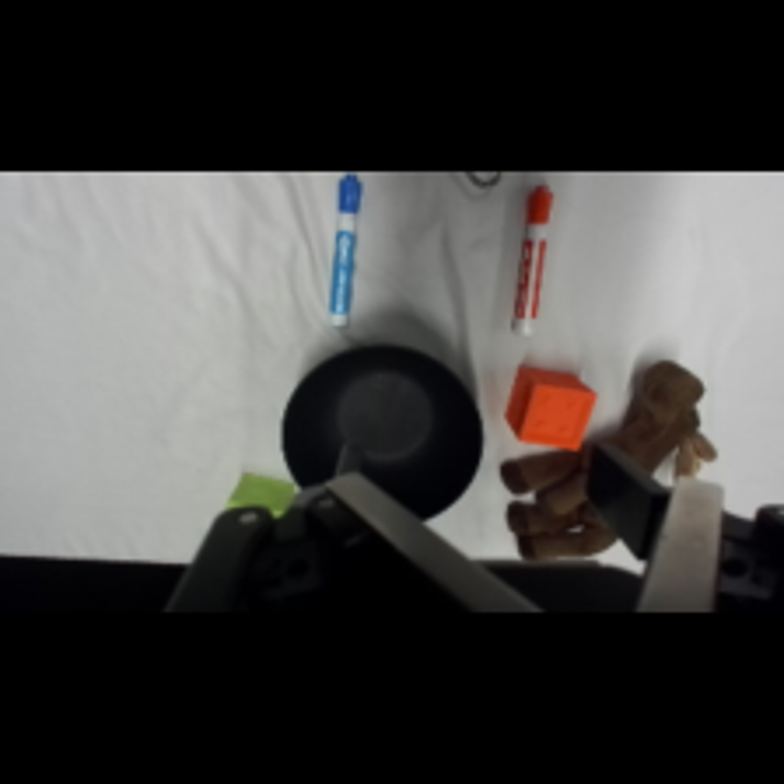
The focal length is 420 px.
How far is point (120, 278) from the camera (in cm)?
38.0
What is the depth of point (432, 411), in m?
0.415
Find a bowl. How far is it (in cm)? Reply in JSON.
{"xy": [383, 425], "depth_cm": 42.1}
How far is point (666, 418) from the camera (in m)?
0.392
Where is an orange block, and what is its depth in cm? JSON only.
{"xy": [551, 407], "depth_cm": 36.9}
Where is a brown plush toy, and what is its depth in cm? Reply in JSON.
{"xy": [565, 495], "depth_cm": 42.0}
